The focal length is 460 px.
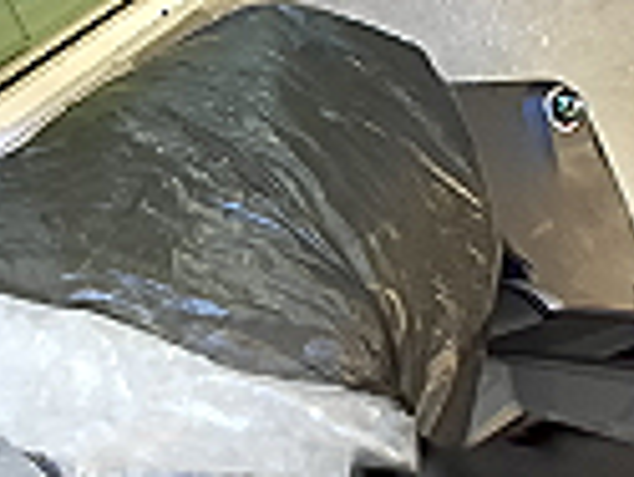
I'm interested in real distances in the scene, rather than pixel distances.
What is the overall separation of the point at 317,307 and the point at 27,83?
70.2 centimetres

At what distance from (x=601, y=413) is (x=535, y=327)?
0.069 meters

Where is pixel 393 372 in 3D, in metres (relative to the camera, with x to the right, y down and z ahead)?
(0.022, 0.040, 0.136)

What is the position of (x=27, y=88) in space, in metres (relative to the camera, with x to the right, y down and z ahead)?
(-0.415, -0.215, 0.648)

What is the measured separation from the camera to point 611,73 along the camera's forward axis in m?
1.061

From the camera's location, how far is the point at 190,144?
0.173 m

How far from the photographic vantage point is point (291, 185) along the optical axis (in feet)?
0.538

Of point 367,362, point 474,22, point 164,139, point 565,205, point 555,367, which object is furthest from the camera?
point 474,22

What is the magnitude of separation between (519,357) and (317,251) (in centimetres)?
22.0

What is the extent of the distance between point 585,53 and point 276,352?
1.222 metres

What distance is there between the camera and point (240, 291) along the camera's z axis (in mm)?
139

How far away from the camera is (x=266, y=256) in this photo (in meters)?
0.147

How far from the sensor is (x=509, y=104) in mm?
606

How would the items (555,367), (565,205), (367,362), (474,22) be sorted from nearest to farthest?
(367,362) → (555,367) → (565,205) → (474,22)

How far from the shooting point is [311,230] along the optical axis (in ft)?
0.506

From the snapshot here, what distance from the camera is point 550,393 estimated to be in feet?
0.940

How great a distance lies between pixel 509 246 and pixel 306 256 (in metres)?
0.394

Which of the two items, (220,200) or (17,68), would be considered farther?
(17,68)

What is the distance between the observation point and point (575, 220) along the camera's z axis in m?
0.545

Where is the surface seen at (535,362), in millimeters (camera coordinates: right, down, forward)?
(139, 79, 298)

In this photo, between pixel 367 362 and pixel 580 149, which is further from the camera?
pixel 580 149

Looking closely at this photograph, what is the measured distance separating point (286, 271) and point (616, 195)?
0.573 m

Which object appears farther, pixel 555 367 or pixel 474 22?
pixel 474 22
